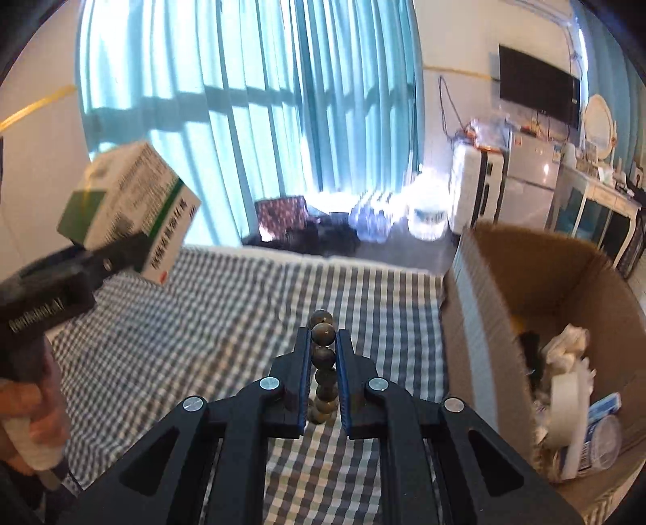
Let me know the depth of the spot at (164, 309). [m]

Approx. 0.386 m.

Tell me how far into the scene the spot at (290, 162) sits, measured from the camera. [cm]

Approx. 178.3 cm.

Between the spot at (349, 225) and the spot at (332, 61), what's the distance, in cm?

Approx. 130.9 cm.

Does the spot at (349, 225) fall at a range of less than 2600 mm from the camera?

Yes.

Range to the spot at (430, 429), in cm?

Approx. 5.6 cm.

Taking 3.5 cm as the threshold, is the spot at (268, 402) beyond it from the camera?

Yes.

